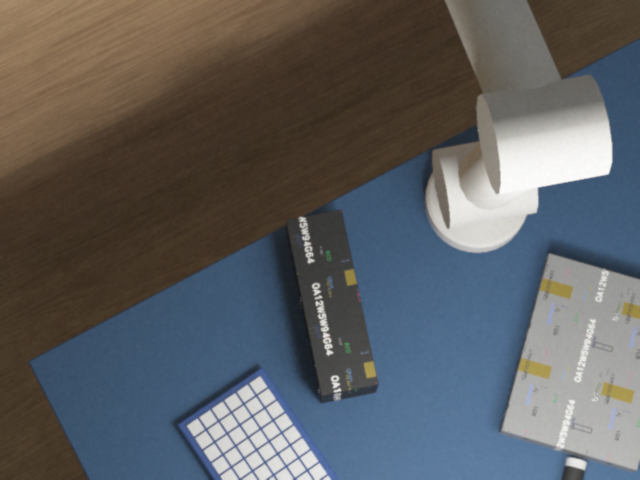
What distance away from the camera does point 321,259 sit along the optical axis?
6.624ft

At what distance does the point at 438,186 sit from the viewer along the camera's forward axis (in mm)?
2026

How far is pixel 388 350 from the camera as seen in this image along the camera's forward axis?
206.7 cm

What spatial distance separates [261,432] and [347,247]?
0.841 ft

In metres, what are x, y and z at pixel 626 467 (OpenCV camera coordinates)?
(0.382, 0.283, 2.005)

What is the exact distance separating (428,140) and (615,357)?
1.04 meters

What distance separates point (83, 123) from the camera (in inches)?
96.89

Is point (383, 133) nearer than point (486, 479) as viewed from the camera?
No

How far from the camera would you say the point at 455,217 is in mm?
1972

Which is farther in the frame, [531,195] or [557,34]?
[557,34]

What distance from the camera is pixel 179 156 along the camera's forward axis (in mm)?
2858

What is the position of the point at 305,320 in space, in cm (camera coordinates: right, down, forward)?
(-1.8, 10.1, 202.0)

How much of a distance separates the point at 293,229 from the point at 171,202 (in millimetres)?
975

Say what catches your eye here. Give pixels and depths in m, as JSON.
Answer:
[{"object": "box", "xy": [580, 366], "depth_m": 2.033}]

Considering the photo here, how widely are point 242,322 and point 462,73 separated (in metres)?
1.11

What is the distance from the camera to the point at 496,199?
6.098 ft

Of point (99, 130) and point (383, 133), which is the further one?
point (383, 133)

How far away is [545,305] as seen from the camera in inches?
80.73
